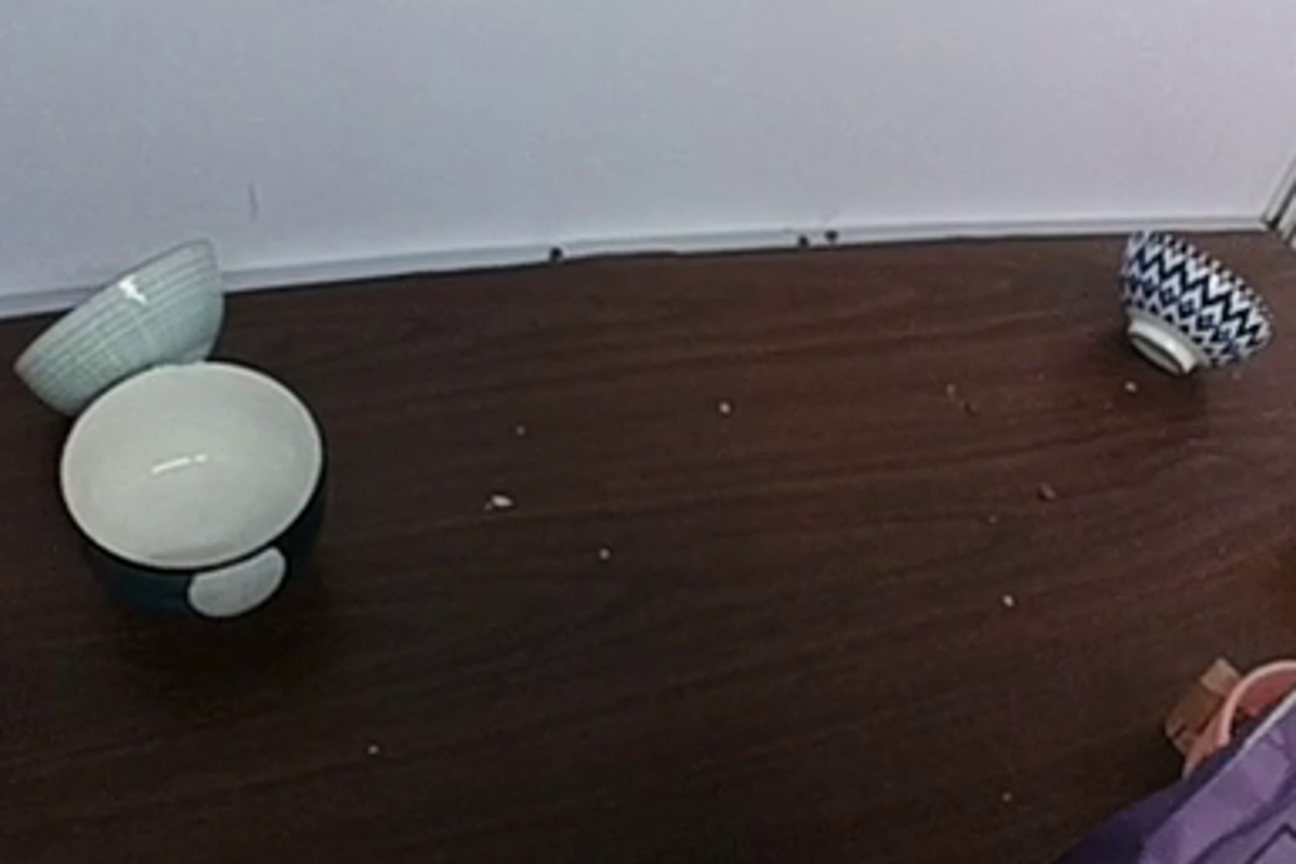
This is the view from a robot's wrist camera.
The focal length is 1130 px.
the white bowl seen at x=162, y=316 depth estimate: 434mm
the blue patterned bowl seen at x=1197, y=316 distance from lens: 673mm
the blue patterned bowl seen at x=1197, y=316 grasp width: 100mm
